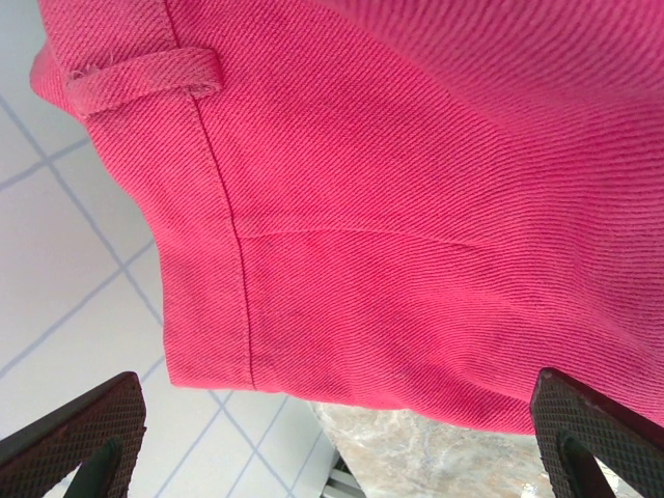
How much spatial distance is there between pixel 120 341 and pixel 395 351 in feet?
0.604

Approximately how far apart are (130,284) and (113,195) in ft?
0.181

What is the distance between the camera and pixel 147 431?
0.868 feet

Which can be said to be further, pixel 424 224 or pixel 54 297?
pixel 54 297

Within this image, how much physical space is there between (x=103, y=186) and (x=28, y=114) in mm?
49

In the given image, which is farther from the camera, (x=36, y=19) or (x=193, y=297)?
(x=36, y=19)

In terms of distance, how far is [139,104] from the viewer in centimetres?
11.0

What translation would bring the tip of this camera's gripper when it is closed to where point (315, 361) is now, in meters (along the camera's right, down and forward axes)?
(-0.007, 0.008, 0.059)

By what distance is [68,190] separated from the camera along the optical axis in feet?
0.722

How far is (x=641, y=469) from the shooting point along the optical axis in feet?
0.204

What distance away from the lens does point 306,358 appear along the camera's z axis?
0.506 ft

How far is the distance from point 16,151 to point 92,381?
5.15 inches

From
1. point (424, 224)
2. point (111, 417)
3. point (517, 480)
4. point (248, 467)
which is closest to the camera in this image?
point (111, 417)

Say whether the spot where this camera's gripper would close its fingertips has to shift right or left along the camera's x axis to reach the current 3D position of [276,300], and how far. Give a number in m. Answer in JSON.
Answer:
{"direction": "left", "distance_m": 0.021}

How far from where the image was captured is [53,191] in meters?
0.214

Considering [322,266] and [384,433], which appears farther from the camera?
[384,433]

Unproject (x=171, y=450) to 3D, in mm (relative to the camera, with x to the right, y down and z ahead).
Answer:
(-111, 138, 280)

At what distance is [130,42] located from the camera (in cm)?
10.6

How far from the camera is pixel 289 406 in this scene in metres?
0.387

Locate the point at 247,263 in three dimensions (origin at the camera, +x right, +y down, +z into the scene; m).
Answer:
(-0.029, 0.003, 0.140)

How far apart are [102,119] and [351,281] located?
0.089 metres

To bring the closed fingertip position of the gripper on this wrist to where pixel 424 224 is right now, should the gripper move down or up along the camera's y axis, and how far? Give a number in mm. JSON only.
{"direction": "up", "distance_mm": 41}

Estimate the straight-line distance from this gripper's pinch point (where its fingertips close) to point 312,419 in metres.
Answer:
0.354

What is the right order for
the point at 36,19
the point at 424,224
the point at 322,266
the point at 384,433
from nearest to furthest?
the point at 424,224 → the point at 322,266 → the point at 36,19 → the point at 384,433

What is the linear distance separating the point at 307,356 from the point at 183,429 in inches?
7.33

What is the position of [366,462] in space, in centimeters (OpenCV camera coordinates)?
(2.9, 16.8, 32.4)

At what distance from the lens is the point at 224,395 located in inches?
12.55
